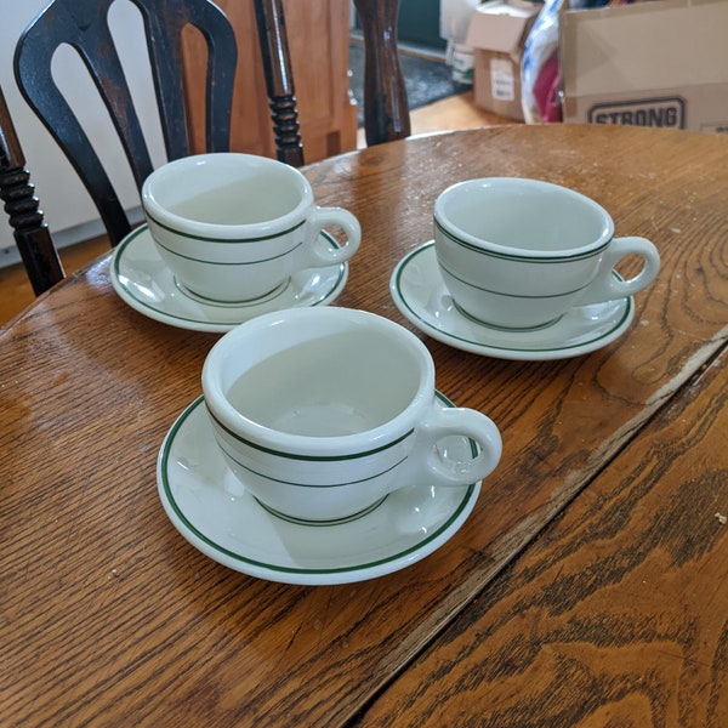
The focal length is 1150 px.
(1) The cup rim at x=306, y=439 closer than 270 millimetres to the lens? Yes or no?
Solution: No.
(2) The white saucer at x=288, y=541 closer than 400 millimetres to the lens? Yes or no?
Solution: No.
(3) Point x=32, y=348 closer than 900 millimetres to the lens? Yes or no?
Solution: Yes.
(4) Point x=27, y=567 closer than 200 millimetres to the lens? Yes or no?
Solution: No.
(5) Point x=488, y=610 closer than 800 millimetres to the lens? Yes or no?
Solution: Yes.
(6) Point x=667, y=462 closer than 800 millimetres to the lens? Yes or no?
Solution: Yes.
